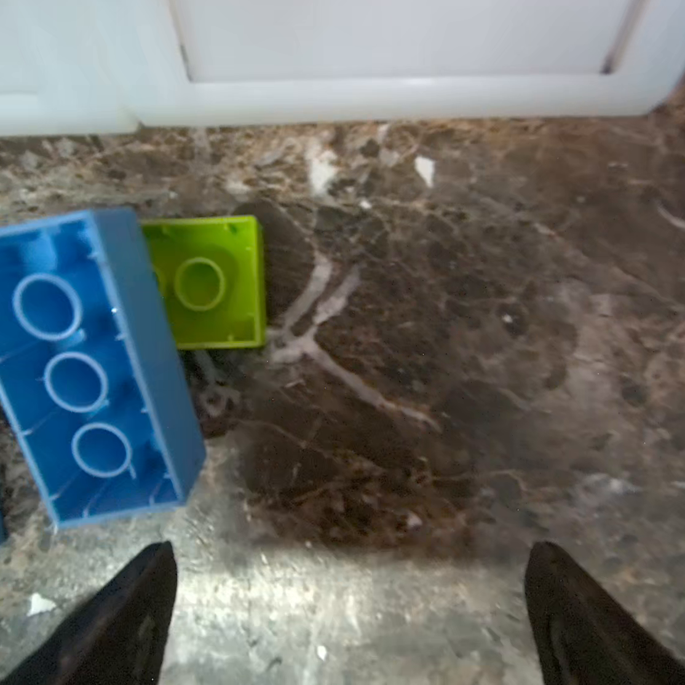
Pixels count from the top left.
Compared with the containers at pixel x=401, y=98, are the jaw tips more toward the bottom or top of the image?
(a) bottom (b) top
a
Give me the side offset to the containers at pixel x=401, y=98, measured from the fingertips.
Right 1.3 centimetres
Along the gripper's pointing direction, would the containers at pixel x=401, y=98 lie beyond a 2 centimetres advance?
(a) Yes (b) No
a
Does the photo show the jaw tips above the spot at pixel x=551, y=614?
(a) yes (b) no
a
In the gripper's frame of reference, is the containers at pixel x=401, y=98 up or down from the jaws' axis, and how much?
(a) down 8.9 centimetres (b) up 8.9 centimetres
b
